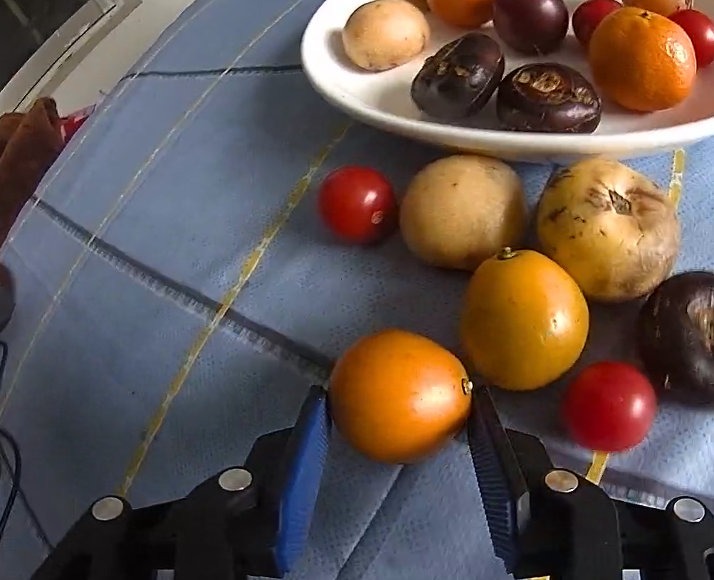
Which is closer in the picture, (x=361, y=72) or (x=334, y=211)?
(x=334, y=211)

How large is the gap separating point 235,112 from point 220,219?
9.6 cm

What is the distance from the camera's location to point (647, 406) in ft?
0.30

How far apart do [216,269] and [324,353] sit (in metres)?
0.08

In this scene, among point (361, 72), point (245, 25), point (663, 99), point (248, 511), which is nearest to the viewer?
point (248, 511)

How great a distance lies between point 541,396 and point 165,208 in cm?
22.5

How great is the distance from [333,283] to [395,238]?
0.03 meters

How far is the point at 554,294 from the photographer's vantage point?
0.10 meters

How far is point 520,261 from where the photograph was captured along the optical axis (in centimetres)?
10.9

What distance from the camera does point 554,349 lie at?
0.333ft

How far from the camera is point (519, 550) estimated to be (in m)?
0.06

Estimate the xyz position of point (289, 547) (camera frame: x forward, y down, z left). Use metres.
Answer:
(0.071, 0.048, 0.014)

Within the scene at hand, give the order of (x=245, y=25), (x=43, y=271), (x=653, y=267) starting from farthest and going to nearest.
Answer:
(x=245, y=25) > (x=43, y=271) > (x=653, y=267)

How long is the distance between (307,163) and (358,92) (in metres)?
0.04

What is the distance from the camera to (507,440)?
0.290ft

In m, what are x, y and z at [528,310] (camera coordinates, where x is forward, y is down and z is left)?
(0.104, 0.005, -0.043)

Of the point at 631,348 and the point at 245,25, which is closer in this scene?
the point at 631,348

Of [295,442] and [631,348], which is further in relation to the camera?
[631,348]

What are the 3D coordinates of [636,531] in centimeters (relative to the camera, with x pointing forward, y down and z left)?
(6.2, 4.7, -5.2)

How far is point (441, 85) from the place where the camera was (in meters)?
0.15

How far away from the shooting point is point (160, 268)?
21.8 cm

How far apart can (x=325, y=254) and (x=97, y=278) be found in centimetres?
16.3

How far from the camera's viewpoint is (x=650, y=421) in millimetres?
91
